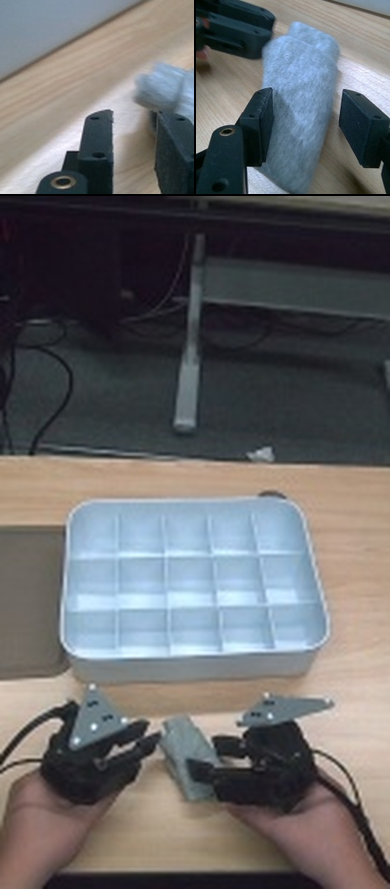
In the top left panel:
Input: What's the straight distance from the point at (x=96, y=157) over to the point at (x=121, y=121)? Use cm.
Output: 7.0cm
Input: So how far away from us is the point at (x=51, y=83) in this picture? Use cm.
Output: 15.6cm
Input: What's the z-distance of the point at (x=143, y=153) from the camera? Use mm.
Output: 136mm
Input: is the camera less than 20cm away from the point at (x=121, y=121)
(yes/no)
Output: yes
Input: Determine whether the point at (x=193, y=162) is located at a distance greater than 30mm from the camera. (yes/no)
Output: yes
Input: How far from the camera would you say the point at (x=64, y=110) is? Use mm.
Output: 147mm
